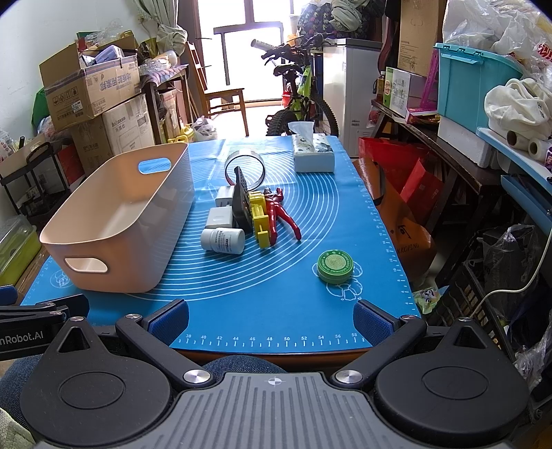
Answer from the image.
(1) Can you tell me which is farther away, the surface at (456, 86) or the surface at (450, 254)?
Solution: The surface at (450, 254).
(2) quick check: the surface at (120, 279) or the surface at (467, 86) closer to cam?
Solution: The surface at (120, 279).
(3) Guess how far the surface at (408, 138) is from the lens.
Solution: 113.9 cm.
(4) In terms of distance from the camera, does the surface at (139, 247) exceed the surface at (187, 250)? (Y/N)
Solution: N.
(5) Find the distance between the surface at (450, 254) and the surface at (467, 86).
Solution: 62.2 cm.
